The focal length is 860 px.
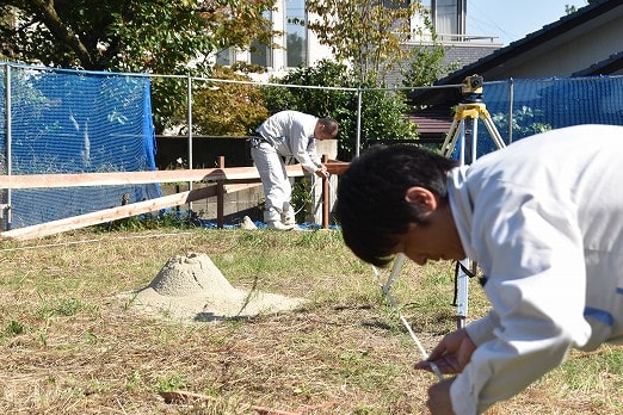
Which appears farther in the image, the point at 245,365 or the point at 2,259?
the point at 2,259

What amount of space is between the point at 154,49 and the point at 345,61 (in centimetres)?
651

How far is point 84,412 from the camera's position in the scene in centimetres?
405

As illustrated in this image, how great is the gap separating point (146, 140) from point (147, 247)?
2.37 m

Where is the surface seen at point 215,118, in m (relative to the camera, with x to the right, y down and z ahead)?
(-1.58, -1.46, 14.15)

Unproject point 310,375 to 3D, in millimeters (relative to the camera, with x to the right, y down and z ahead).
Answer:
(-3, 906, 4630)

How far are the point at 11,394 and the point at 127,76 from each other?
24.8 ft

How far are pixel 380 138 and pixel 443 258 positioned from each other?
12.0 meters

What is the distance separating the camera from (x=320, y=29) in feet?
55.2

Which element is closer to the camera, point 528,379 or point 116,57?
point 528,379

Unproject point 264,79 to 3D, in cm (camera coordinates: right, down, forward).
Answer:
(-110, -300, 2008)

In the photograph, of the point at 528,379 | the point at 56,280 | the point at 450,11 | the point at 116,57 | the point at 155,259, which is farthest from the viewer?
the point at 450,11

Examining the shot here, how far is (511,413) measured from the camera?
3875 millimetres

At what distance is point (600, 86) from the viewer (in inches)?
416

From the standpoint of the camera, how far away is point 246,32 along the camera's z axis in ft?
49.6

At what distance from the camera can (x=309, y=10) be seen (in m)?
17.0

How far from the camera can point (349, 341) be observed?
5406 millimetres

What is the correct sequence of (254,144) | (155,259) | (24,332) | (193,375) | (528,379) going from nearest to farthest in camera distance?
1. (528,379)
2. (193,375)
3. (24,332)
4. (155,259)
5. (254,144)

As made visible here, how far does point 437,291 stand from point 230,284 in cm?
184

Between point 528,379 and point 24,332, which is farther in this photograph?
point 24,332

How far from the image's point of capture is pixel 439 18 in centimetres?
2547

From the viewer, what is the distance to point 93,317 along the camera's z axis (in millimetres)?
6060

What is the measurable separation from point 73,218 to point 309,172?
3.05 meters
